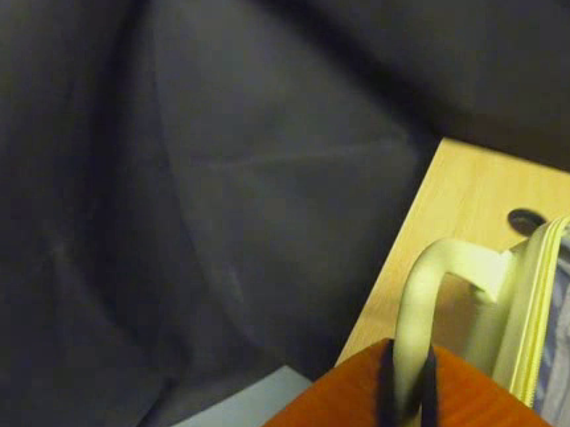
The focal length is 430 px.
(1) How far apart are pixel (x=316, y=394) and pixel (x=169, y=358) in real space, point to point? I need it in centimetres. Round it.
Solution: A string stretched from pixel (x=316, y=394) to pixel (x=169, y=358) would measure 88 cm.
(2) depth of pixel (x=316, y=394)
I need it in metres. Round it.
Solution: The estimated depth of pixel (x=316, y=394) from the camera is 0.11 m.
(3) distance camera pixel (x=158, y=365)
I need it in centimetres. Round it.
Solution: Pixel (x=158, y=365) sits 87 cm from the camera.
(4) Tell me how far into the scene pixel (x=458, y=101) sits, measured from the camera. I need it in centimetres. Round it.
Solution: The camera is separated from pixel (x=458, y=101) by 52 cm.
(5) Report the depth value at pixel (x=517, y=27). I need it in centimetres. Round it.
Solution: Pixel (x=517, y=27) lies at roughly 39 cm from the camera.
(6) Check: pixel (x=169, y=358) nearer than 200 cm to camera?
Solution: yes
